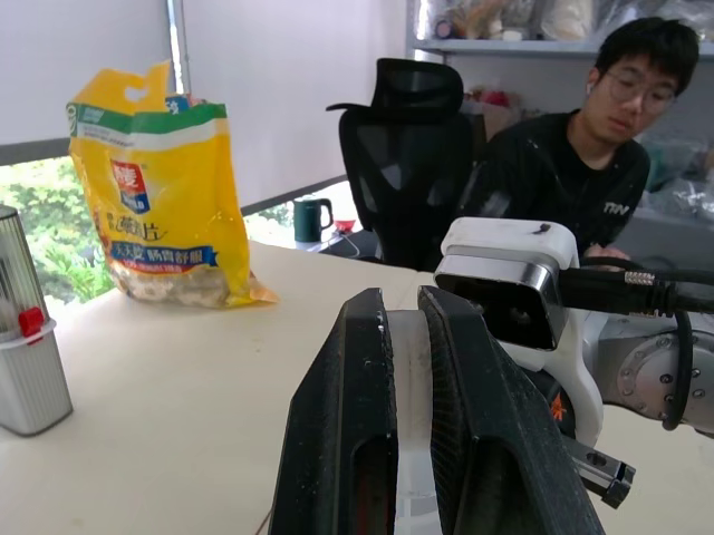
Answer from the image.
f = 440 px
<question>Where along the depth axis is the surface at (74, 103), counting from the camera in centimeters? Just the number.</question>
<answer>52.9</answer>
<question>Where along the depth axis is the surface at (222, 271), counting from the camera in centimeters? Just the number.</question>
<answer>55.4</answer>
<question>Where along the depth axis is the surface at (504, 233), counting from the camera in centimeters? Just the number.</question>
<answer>15.3</answer>
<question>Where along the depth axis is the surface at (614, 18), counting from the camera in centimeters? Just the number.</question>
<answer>127.2</answer>
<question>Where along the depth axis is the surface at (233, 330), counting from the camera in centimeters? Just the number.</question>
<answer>53.6</answer>
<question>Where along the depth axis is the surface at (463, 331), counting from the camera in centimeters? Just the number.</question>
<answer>7.6</answer>
